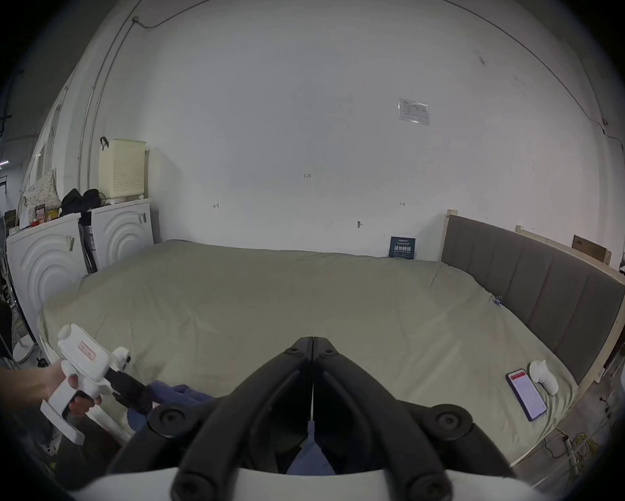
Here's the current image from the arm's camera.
Camera distance of the surface at (334,354)? No need to be exact. -> roughly 85 mm
Compared with the surface at (256,210), is the surface at (186,262) farther from the camera? Reply YES or NO. -> NO
What depth does the camera see the surface at (148,234) at? No need to be exact. -> roughly 1193 mm
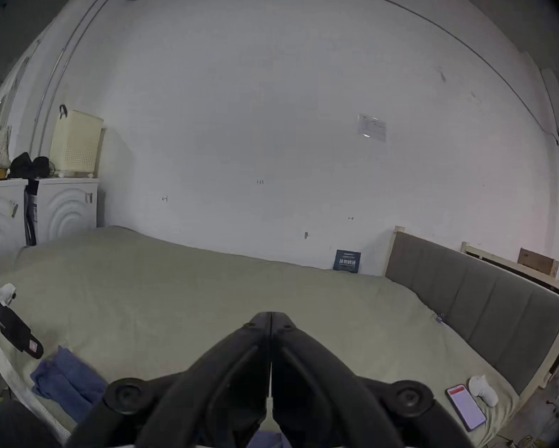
Camera distance of the surface at (150,221)? No need to be exact. -> roughly 1232 mm
What depth does the camera see the surface at (102,164) at? No need to be exact. -> roughly 1178 mm
